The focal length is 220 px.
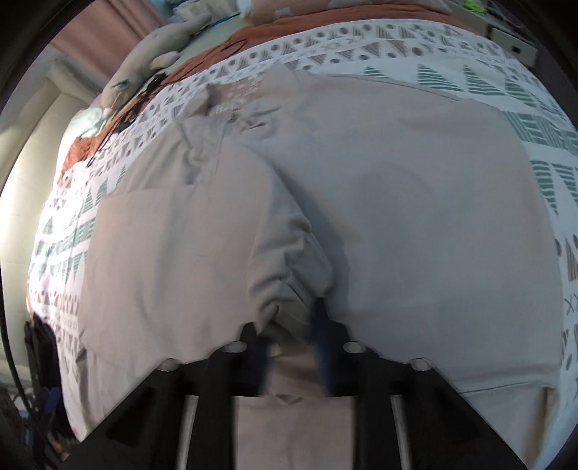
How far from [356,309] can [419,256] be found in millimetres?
65

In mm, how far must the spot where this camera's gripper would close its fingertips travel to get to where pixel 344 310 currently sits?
50

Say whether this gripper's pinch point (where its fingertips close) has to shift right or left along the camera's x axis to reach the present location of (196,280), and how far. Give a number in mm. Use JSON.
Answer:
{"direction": "left", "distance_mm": 97}

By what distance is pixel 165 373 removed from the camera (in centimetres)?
6.3

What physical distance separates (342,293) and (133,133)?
1.904 feet

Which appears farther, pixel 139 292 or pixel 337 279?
pixel 139 292

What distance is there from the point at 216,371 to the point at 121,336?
0.880 ft

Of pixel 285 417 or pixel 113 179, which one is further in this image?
pixel 113 179

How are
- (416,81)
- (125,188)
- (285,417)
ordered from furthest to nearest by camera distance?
(125,188) > (416,81) > (285,417)

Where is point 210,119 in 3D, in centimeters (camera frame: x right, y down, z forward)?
(-12.0, -19.2, 27.3)

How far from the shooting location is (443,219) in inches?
6.05

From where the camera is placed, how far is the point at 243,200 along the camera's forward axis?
21.6cm

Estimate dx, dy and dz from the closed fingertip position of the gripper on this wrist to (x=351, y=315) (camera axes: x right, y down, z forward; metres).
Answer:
(0.043, 0.012, 0.028)

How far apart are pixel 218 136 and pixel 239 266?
0.188 metres

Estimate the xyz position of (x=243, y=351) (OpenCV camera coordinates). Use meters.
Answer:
(-0.020, 0.042, 0.084)

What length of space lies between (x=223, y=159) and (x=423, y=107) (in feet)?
0.815

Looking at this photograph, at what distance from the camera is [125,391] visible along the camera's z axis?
195 mm

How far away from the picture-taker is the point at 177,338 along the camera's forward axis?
195mm

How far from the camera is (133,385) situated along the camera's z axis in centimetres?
19.5

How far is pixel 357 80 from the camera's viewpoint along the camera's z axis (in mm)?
226

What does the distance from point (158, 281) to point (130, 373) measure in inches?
5.48

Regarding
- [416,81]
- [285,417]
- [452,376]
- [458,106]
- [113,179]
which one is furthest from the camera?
[113,179]

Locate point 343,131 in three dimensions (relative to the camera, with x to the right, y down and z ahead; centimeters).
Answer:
(5.4, -12.5, 20.7)

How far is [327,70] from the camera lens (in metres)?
0.251

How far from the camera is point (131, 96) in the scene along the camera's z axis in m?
0.590

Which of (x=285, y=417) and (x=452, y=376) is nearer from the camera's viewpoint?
(x=452, y=376)

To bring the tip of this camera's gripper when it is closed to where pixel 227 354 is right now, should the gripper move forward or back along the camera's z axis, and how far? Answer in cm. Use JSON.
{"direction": "back", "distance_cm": 5.1}
